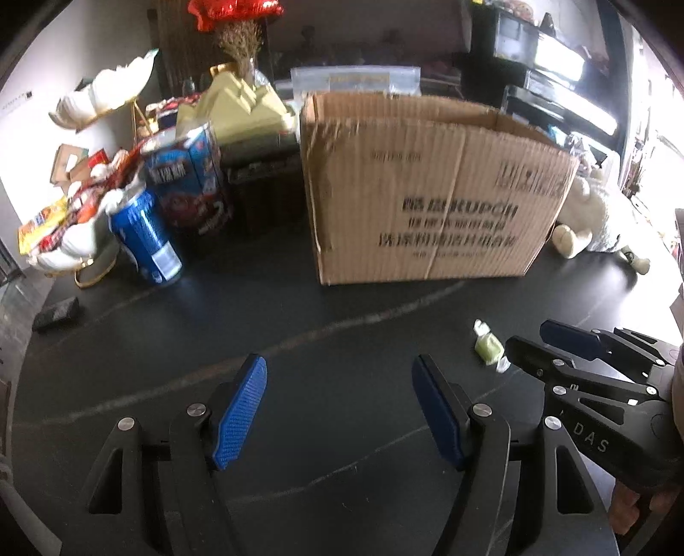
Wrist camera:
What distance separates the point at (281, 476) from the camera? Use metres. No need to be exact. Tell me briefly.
The point at (281, 476) is at a depth of 0.15 metres.
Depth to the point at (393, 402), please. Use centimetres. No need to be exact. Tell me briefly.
In camera coordinates, the point at (393, 402) has a depth of 18 centimetres.
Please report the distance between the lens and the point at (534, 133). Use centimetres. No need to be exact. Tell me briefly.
The camera sees the point at (534, 133) at a depth of 18 centimetres.
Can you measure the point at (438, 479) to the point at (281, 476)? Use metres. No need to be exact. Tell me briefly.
The point at (281, 476) lies at a distance from the point at (438, 479) of about 0.11 metres.
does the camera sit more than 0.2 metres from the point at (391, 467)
No.
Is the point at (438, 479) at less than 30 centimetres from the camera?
Yes.
